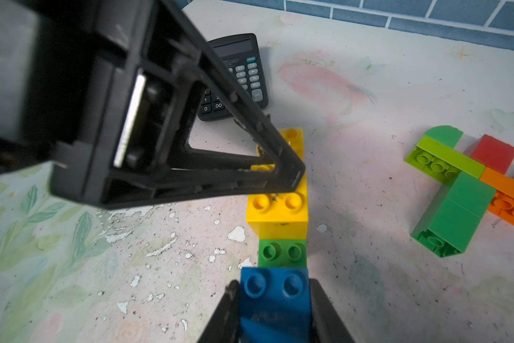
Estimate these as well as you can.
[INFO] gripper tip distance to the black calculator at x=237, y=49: 0.383 meters
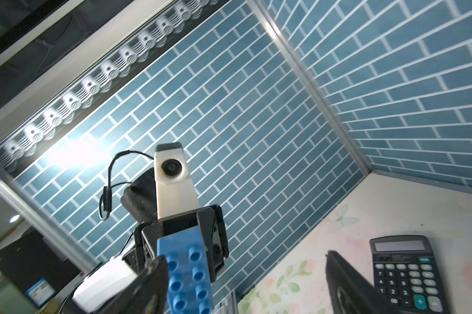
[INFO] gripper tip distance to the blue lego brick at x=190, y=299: 0.065 meters
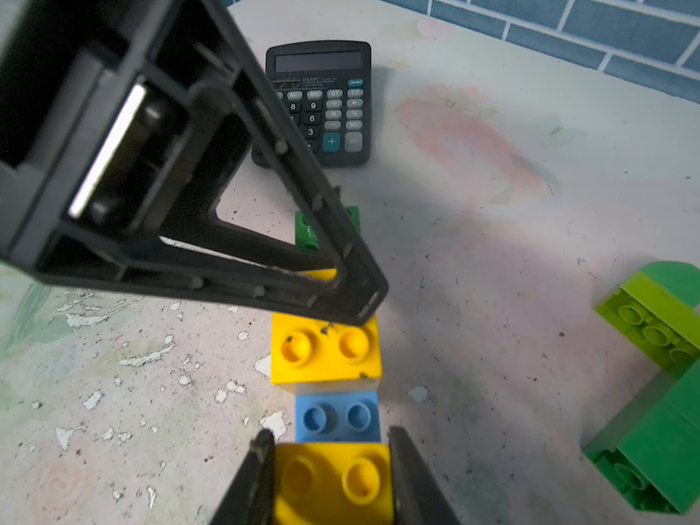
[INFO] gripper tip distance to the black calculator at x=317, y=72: 0.367 meters
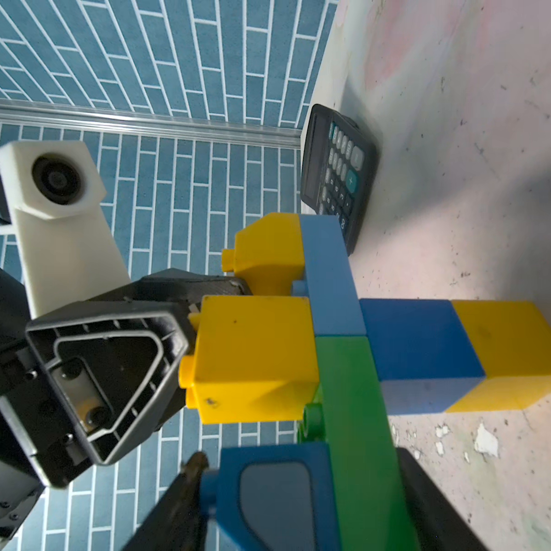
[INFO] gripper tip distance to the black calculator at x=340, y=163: 0.304 meters
